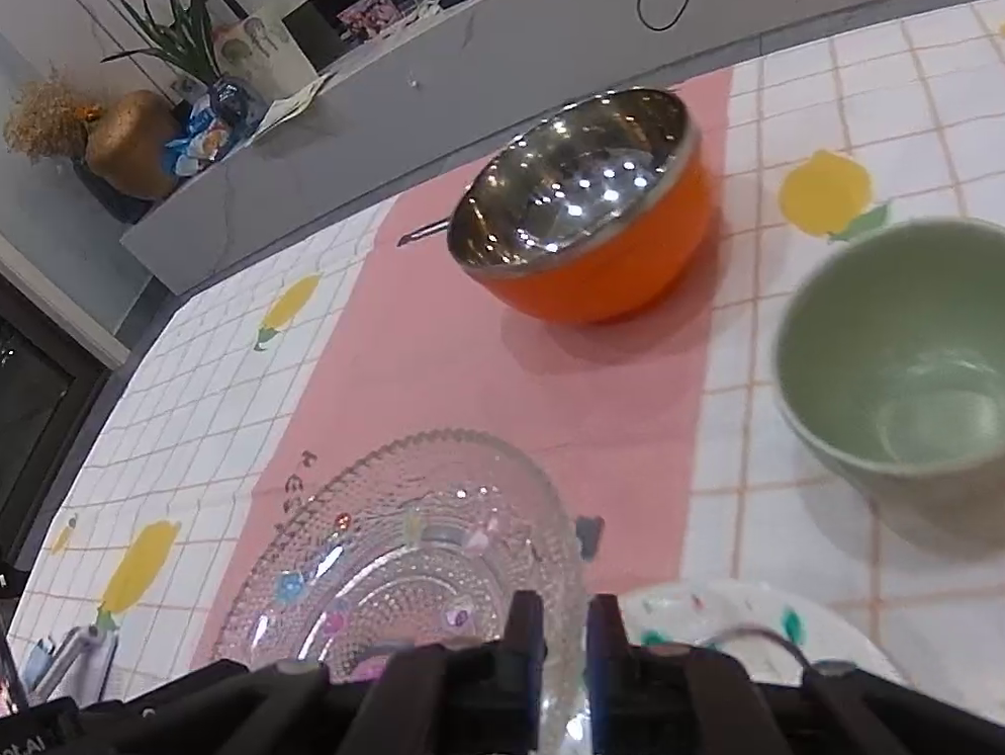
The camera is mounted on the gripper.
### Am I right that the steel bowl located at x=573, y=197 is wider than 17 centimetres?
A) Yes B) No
B) No

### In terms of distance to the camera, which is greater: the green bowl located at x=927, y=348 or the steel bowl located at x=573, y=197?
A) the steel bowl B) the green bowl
A) the steel bowl

